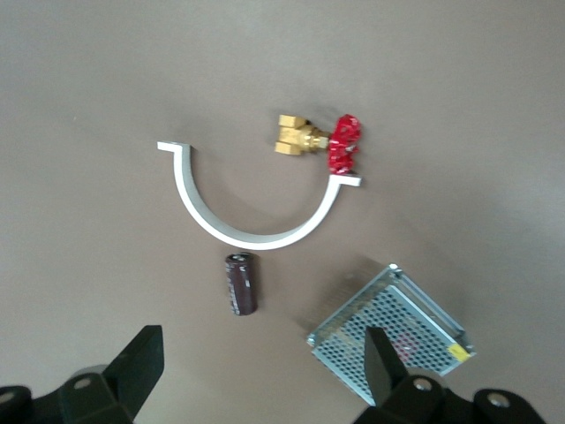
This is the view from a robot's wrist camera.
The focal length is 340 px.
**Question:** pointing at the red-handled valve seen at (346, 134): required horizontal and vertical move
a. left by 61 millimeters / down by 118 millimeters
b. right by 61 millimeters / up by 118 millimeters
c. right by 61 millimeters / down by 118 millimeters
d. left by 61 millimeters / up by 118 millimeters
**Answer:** b

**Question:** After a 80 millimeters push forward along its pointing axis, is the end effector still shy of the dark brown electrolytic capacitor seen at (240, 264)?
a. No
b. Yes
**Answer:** b

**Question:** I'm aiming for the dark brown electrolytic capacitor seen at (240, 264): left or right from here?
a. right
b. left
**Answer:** b

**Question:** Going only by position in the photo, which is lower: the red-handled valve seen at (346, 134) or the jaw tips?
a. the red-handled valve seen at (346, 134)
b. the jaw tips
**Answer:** b

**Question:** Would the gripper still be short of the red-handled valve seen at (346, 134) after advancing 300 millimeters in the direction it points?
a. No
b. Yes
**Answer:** a

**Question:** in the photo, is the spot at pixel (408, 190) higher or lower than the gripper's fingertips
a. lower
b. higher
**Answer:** b

